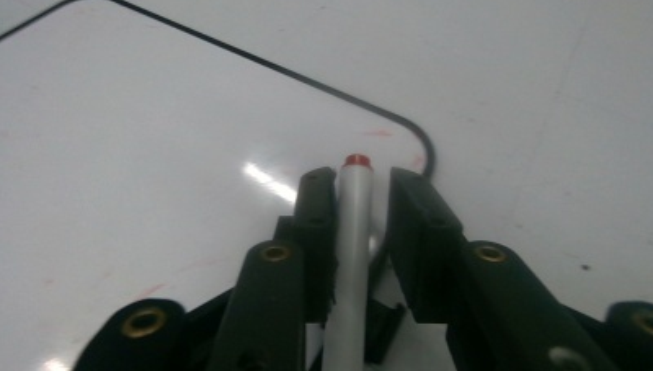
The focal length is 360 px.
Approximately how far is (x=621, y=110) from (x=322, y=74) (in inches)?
5.20

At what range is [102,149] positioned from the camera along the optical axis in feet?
0.454

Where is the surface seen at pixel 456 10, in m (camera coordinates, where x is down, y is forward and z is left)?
(-0.094, 0.189, -0.070)

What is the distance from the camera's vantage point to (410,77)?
161 millimetres

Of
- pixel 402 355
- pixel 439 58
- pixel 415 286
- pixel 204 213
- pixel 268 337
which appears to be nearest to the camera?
pixel 268 337

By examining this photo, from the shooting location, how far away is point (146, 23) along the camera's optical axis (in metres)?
0.180

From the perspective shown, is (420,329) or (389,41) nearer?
(420,329)

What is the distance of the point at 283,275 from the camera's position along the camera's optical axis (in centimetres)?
6.3

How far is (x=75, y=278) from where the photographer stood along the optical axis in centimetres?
11.2

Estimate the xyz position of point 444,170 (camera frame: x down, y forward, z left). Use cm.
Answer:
(-0.6, 13.4, -4.5)

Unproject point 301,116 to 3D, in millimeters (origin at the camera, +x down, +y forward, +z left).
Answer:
(-28, 147, 10)

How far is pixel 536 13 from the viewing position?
0.188 meters

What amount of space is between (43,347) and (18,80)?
0.121 meters

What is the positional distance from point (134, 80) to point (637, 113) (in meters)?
0.221

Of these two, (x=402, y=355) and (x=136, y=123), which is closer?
(x=402, y=355)

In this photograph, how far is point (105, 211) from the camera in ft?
0.407

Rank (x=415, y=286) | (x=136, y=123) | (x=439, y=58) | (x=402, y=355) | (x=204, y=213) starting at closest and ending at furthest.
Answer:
(x=415, y=286) → (x=402, y=355) → (x=204, y=213) → (x=136, y=123) → (x=439, y=58)

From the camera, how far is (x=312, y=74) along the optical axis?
0.533 ft

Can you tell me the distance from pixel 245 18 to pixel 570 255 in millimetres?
179

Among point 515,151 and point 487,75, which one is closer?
point 515,151

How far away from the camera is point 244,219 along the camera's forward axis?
0.403 ft

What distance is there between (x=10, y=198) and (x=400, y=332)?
0.141 m

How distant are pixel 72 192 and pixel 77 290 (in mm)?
38
